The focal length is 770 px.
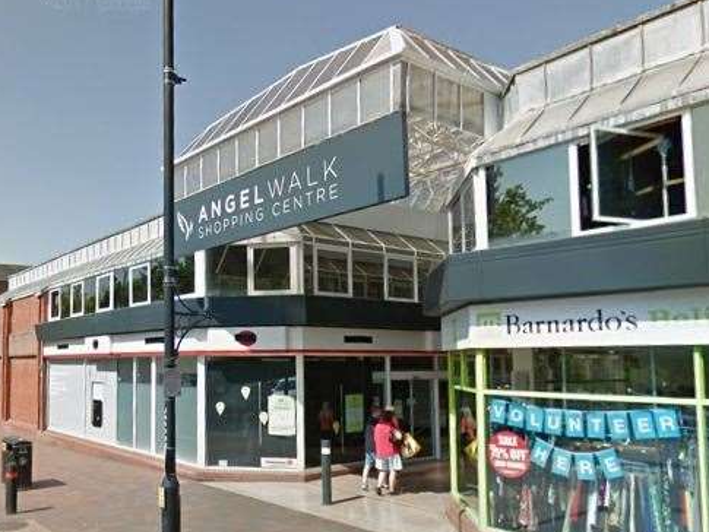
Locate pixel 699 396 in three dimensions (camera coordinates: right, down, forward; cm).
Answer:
(359, 136, 810)

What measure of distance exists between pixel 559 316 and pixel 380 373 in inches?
382

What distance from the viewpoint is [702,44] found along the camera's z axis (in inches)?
344

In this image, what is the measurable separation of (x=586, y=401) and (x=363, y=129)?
4.24m

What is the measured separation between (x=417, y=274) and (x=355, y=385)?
3.30m

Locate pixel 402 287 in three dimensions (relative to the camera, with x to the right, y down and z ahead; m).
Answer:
(1.20, 0.53, 19.09)

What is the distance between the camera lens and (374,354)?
18.2 m

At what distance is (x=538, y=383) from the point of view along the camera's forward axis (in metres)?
9.84

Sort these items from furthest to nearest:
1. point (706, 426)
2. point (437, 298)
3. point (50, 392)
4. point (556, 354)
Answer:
1. point (50, 392)
2. point (437, 298)
3. point (556, 354)
4. point (706, 426)

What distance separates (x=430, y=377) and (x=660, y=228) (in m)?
12.0

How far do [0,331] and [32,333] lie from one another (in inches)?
239

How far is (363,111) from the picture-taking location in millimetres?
13223

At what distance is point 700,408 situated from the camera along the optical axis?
8.10m

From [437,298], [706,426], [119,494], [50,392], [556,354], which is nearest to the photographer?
[706,426]

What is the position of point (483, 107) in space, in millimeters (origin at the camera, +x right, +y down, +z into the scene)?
(2073, -2560, 12415)

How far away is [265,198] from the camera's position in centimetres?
1071

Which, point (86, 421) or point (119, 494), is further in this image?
point (86, 421)

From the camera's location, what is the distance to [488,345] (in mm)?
10134

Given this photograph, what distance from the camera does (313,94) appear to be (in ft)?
46.8

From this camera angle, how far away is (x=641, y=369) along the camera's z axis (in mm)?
8752

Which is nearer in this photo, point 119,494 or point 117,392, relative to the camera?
point 119,494

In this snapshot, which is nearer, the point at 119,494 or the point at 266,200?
the point at 266,200

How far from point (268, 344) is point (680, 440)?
1005cm
